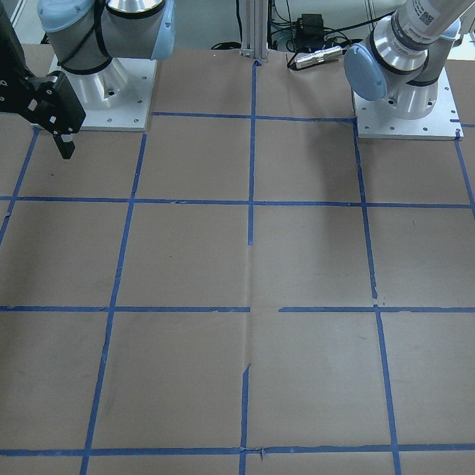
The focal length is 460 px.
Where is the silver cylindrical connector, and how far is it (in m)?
(316, 57), 1.179 m
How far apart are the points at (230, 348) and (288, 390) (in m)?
0.12
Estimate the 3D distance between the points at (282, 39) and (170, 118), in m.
1.39
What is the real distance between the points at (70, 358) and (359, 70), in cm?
75.8
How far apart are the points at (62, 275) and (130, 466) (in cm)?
37.1
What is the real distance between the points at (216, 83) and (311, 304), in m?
0.62
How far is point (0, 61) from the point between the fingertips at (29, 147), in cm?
13.4
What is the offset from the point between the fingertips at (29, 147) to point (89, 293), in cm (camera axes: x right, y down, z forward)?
-6.8, 20.6, 32.0
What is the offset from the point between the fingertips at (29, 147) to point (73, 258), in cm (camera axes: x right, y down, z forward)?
-10.9, 14.3, 34.7
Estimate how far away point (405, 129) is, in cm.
108.5
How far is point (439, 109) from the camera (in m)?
1.11
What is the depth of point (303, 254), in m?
0.91
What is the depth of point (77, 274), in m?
0.87
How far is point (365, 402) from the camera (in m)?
0.78
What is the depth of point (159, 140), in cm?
103.9
